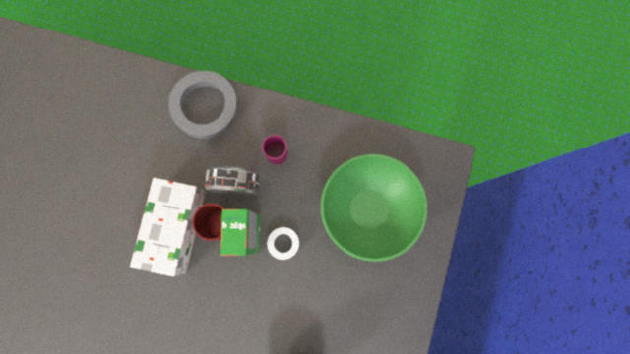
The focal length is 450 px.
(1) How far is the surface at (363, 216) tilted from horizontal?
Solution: approx. 0 degrees
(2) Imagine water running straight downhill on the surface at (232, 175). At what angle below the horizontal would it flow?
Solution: approx. 9 degrees
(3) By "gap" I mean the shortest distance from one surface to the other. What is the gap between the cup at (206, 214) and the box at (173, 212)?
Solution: approx. 1.1 cm
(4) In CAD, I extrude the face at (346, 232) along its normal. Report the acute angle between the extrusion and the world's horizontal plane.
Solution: approx. 48 degrees
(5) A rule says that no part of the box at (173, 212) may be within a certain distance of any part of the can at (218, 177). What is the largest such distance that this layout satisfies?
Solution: approx. 0.9 cm
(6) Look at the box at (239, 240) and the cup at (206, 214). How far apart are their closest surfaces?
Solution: approx. 0.5 cm
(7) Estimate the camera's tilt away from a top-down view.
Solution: approx. 8 degrees
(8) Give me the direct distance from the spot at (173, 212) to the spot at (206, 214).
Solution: approx. 5.6 cm
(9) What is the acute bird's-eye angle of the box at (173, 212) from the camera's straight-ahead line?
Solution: approx. 7 degrees
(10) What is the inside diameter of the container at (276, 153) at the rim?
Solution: approx. 3.5 cm
